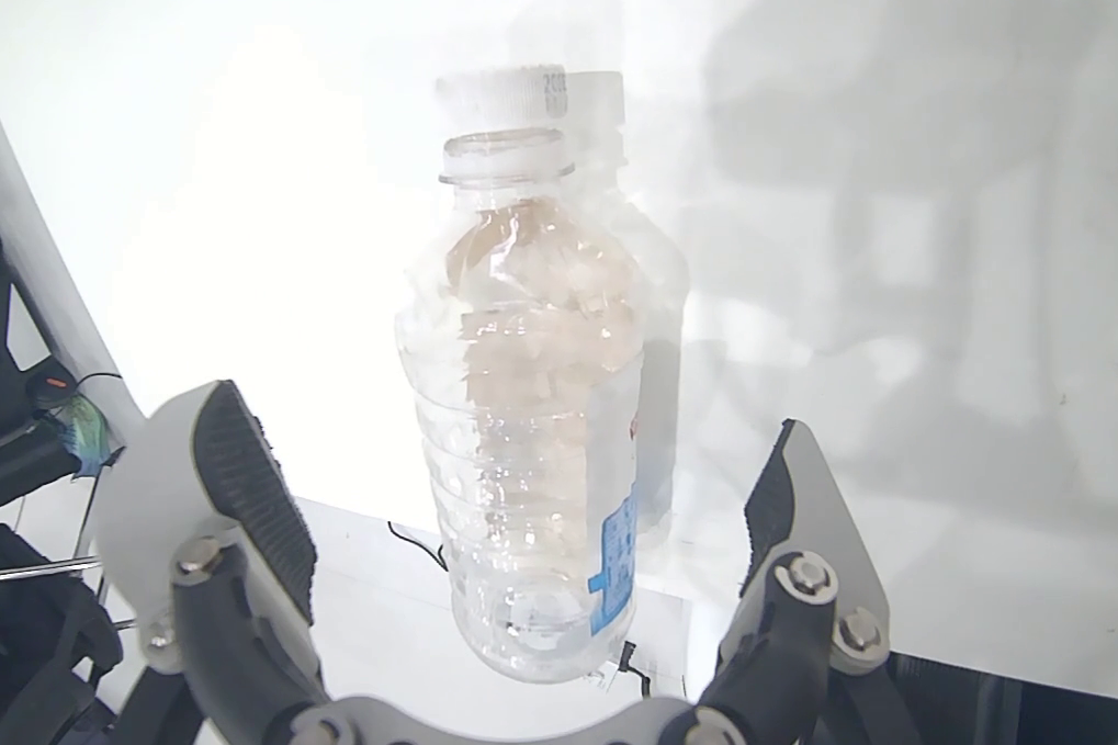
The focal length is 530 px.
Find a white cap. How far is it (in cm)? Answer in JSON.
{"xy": [498, 98], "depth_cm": 13.9}
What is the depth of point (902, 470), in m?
0.154
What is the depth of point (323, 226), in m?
0.188
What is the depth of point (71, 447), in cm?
153.8
